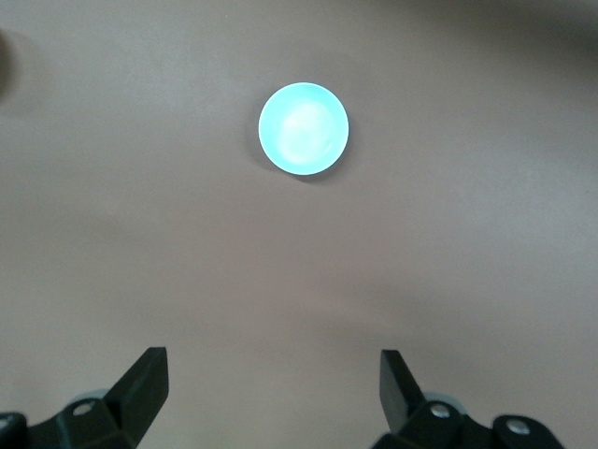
How much more forward travel do the fingers need to be level with the blue bowl at pixel [304, 122]?
roughly 37.5 cm
Work out how much the end effector should move sideways and vertically to point at the blue bowl at pixel [304, 122].
right: 1.8 cm; up: 16.6 cm
